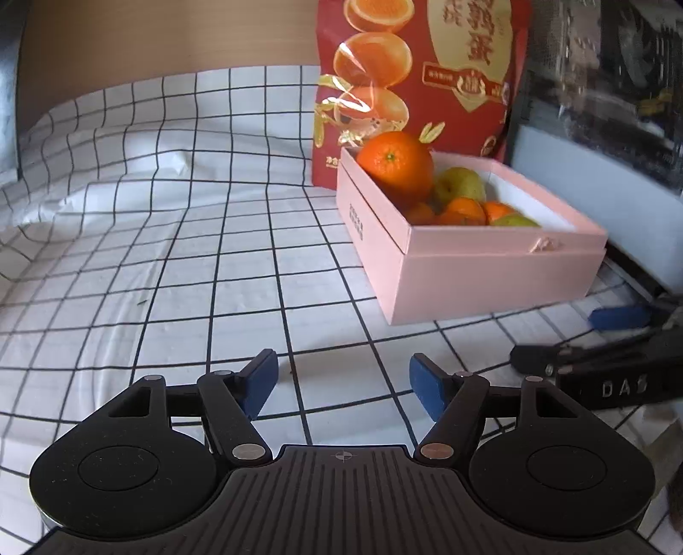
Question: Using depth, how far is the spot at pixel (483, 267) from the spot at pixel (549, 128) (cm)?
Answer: 37.2 cm

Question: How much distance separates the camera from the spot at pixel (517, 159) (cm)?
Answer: 38.5 cm

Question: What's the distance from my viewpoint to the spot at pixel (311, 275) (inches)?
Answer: 9.5 in

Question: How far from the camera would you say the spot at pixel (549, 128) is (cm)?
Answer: 37.1 cm

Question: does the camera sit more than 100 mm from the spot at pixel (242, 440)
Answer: No

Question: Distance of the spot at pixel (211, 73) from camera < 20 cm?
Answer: No

